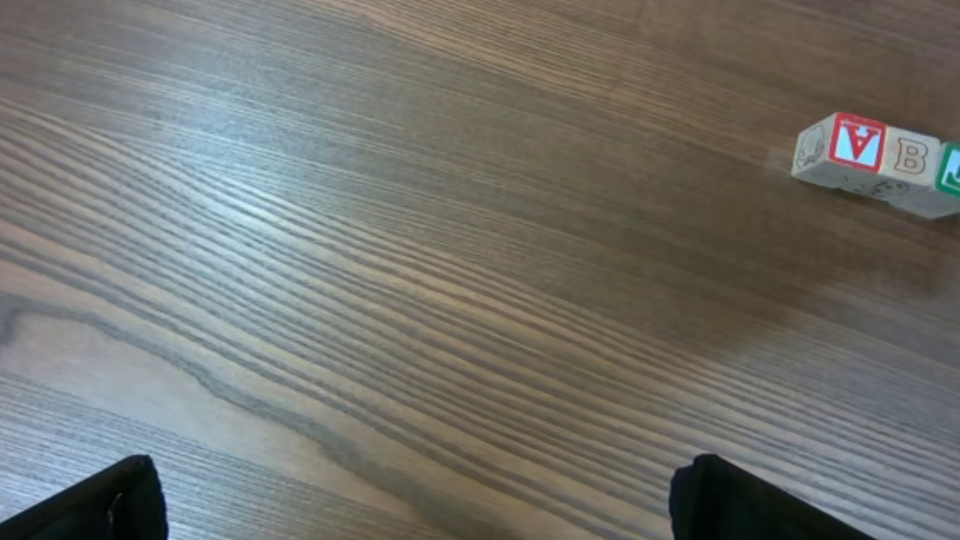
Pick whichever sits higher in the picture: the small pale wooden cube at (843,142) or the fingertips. In the picture, the small pale wooden cube at (843,142) appears higher than the fingertips.
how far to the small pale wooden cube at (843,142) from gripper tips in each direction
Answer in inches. Shift 9.2 in to the right, 0.6 in up and 9.4 in forward.
